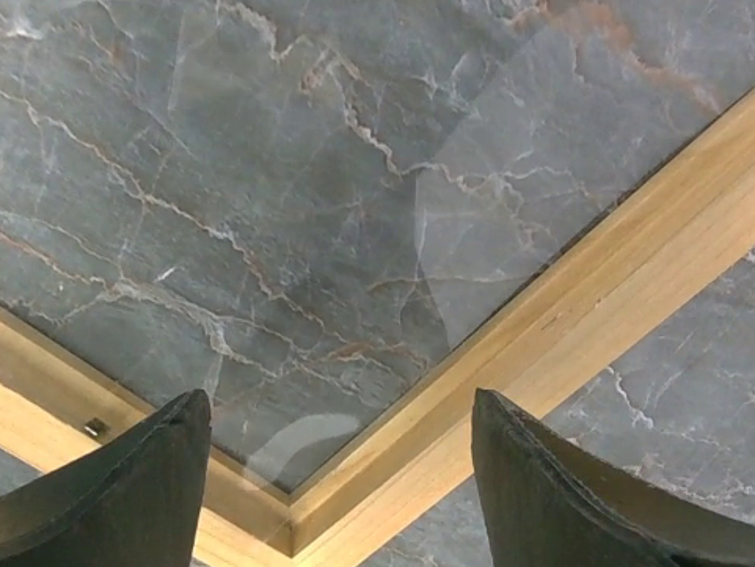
Query: How far off is the pane at pixel (251, 151) from the hand's fingertips?
Result: 5.6 centimetres
